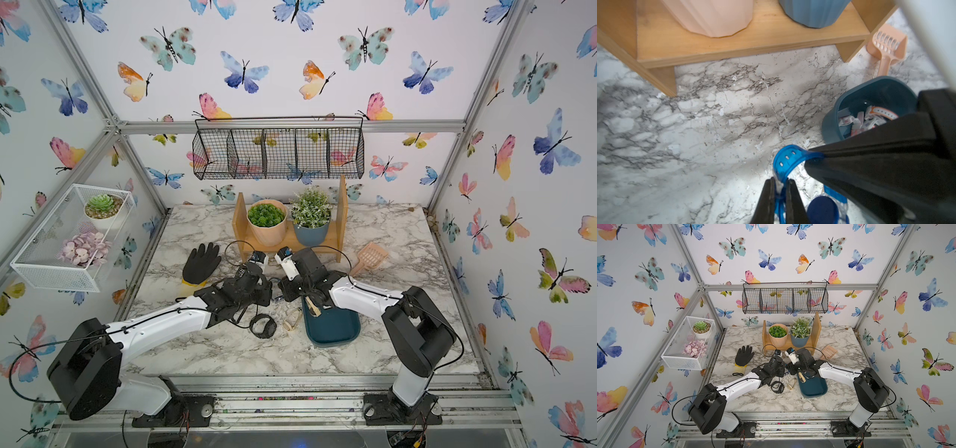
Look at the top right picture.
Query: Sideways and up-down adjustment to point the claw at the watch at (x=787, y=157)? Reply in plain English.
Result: 0.7 cm to the right and 1.7 cm up, then it's aligned.
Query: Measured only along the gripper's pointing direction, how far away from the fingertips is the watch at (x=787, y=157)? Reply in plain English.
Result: Around 0.9 cm forward.
